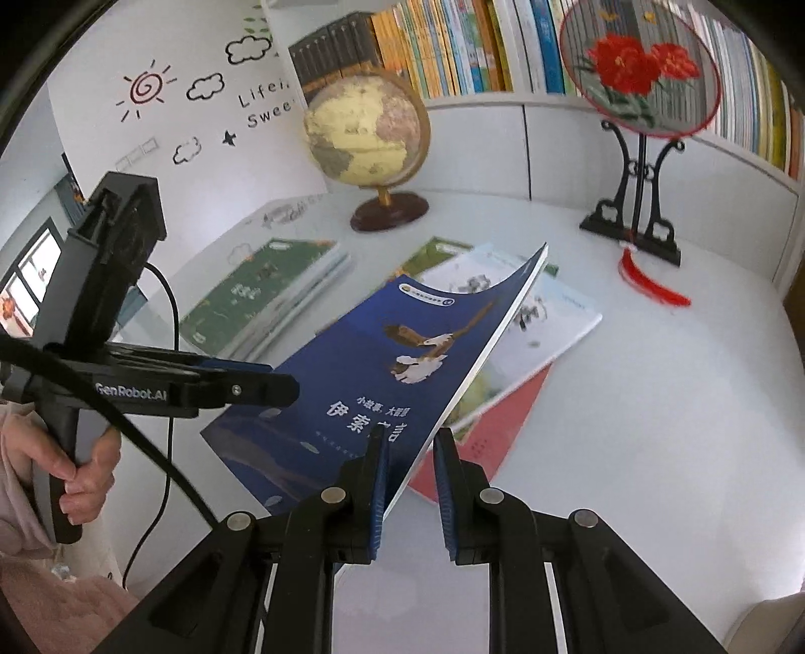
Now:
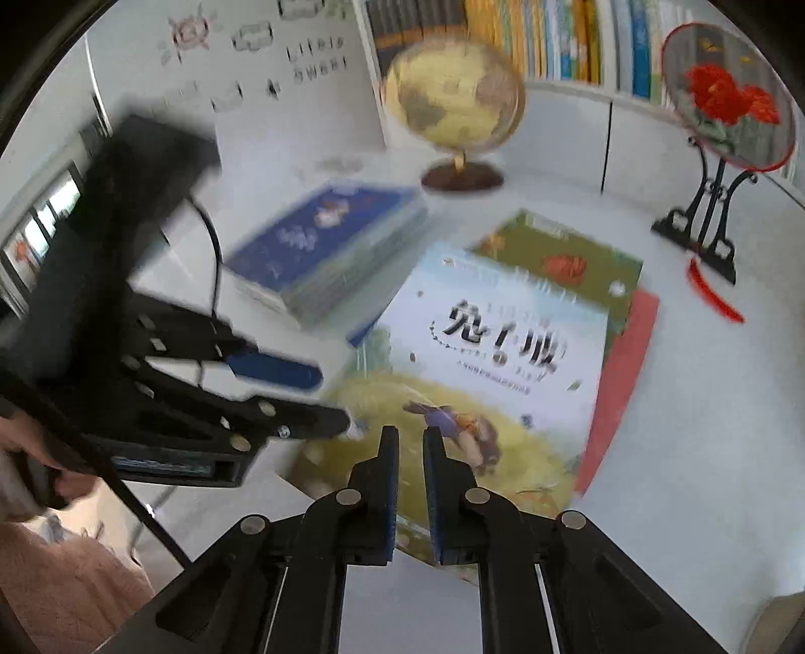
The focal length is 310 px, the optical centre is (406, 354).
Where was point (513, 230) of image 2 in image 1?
[421, 259]
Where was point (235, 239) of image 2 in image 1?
[188, 300]
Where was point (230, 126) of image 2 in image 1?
[191, 177]
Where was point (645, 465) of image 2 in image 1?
[553, 481]
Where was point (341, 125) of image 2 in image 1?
[297, 165]
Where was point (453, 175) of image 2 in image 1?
[379, 211]
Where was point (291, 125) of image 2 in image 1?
[249, 171]
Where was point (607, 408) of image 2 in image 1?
[503, 427]
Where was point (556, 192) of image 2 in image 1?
[480, 210]
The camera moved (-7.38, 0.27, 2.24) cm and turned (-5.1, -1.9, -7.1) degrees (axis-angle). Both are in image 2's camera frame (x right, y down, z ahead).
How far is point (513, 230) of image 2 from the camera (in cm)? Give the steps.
Match in image 1: (421, 259)
Lens distortion: too large to triangulate
Depth ≈ 30.9 cm
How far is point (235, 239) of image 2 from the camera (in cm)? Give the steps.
Match in image 1: (188, 300)
Lens distortion: too large to triangulate
Depth ≈ 45.9 cm
